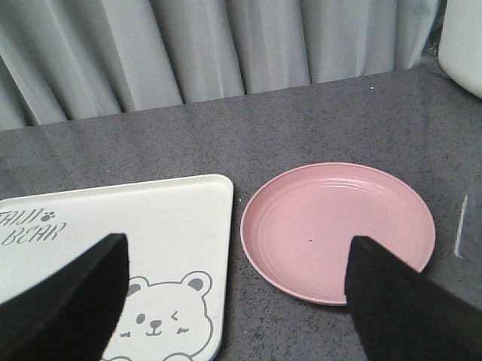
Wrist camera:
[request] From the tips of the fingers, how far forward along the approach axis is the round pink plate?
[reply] Roughly 0.287 meters.
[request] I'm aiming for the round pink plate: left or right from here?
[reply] The answer is right.
